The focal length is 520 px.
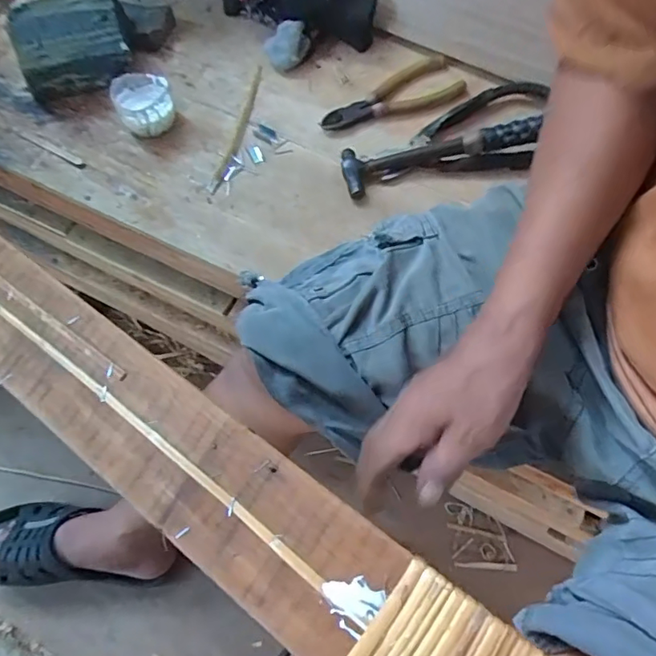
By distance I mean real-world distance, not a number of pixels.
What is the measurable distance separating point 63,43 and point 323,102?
0.892 feet

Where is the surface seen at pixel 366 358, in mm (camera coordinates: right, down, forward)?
(28, 23, 384)

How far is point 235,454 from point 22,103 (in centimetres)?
50.1

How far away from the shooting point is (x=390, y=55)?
59.9 cm

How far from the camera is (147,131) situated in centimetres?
54.3

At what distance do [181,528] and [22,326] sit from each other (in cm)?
18.6

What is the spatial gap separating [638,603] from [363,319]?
0.243 meters

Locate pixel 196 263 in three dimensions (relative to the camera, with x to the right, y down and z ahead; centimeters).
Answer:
(-13.3, -6.5, 52.5)

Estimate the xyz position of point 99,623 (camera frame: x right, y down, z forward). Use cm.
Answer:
(-28.6, 36.9, 64.9)

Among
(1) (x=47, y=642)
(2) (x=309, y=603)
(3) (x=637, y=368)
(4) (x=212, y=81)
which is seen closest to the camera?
(2) (x=309, y=603)

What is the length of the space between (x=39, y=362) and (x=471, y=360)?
285 millimetres

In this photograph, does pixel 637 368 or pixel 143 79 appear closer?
pixel 637 368

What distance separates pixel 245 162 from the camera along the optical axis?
1.783 feet

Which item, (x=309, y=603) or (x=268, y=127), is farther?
(x=268, y=127)

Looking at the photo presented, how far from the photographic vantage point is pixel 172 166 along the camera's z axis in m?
0.545

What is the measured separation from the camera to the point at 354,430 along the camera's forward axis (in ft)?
1.308

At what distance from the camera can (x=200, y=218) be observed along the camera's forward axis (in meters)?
0.522

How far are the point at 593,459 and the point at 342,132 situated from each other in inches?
15.66

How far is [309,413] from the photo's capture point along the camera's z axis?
394 mm

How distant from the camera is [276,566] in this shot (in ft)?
0.934

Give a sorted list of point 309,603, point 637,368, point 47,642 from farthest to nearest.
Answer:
point 47,642
point 637,368
point 309,603

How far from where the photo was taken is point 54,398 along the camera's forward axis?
342 millimetres
